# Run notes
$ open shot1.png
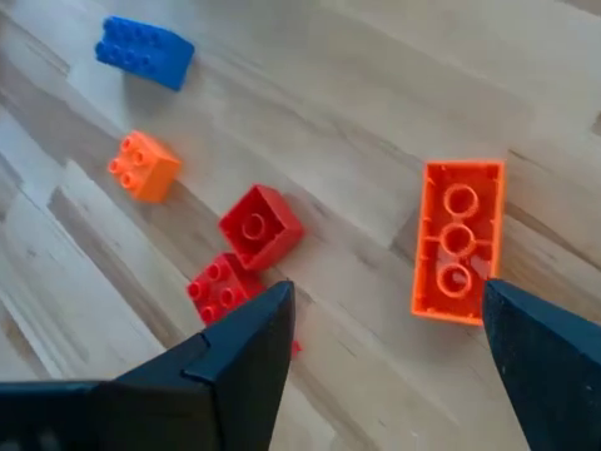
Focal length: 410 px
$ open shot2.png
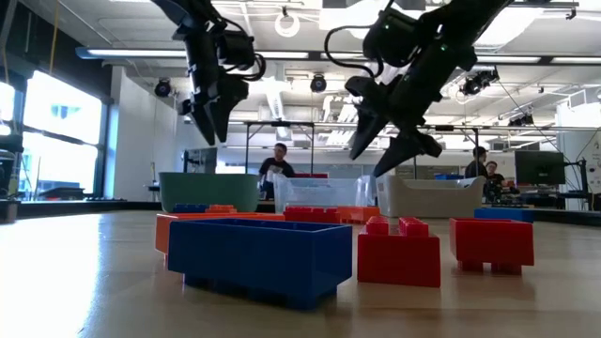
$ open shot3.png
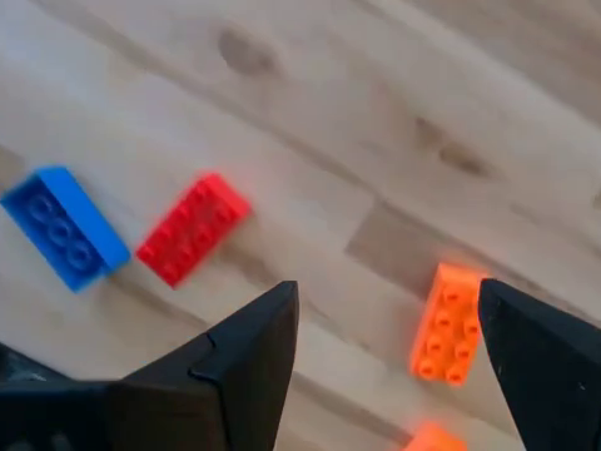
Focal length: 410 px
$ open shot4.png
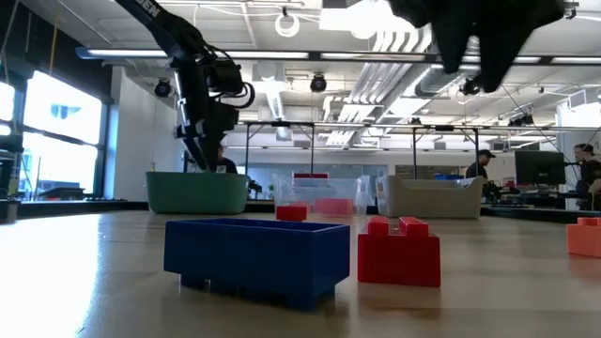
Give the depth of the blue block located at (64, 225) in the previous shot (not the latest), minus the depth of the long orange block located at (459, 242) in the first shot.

5.9cm

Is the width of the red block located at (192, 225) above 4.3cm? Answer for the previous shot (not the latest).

no

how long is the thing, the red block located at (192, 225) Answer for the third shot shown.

~6.5cm

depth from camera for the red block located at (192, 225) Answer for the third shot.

~22.3cm

